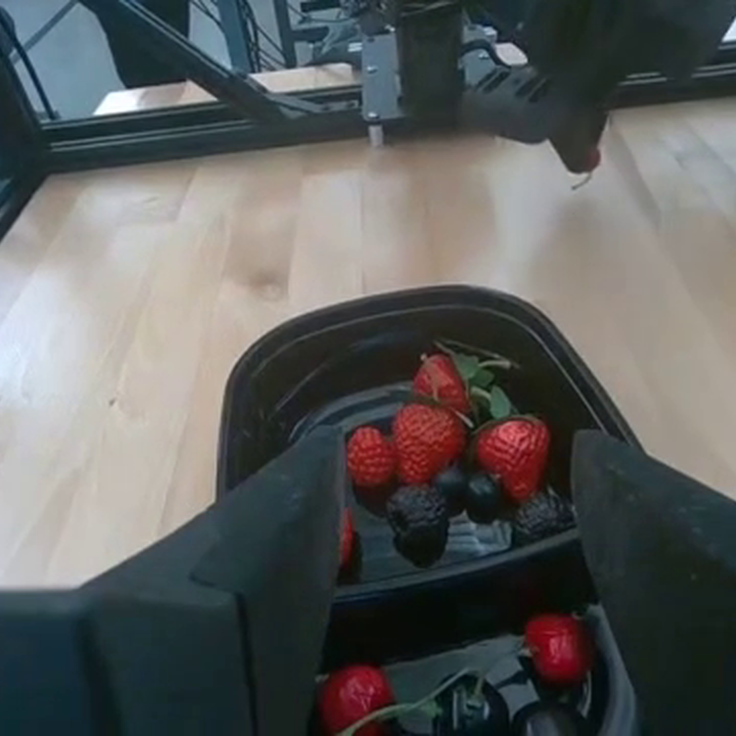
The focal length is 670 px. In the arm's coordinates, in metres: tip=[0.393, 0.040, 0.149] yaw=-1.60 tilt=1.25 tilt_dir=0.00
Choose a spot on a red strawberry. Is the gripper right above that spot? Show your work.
Red strawberry: at (426, 426)
Spot straight below the gripper: below the picture
Gap right in the picture ≈ -0.011 m
Gap up in the picture ≈ 0.136 m
Picture right, in the arm's axes = (cos(yaw), sin(yaw)) = (cos(-1.60), sin(-1.60)) = (-0.029, -1.000)
Picture up, in the arm's axes = (-sin(yaw), cos(yaw)) = (1.000, -0.029)
Move = gap right × picture right + gap up × picture up = -0.011 × (-0.029, -1.000) + 0.136 × (1.000, -0.029) = (0.136, 0.007) m
Goal = tip + move = (0.393, 0.040) + (0.136, 0.007) = (0.529, 0.047) m
Length of the move = √(0.136² + 0.007²) = 0.136 m
Lined up (within 0.02 m)? 0.136 ≥ 0.02, so no
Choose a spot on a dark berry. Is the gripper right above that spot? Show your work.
Dark berry: at (418, 503)
Spot straight below the gripper: below the picture
Gap right in the picture ≈ -0.016 m
Gap up in the picture ≈ 0.102 m
Picture right, in the arm's axes = (cos(yaw), sin(yaw)) = (cos(-1.60), sin(-1.60)) = (-0.029, -1.000)
Picture up, in the arm's axes = (-sin(yaw), cos(yaw)) = (1.000, -0.029)
Move = gap right × picture right + gap up × picture up = -0.016 × (-0.029, -1.000) + 0.102 × (1.000, -0.029) = (0.102, 0.013) m
Goal = tip + move = (0.393, 0.040) + (0.102, 0.013) = (0.495, 0.053) m
Length of the move = √(0.102² + 0.013²) = 0.103 m
Lined up (within 0.02 m)? 0.103 ≥ 0.02, so no
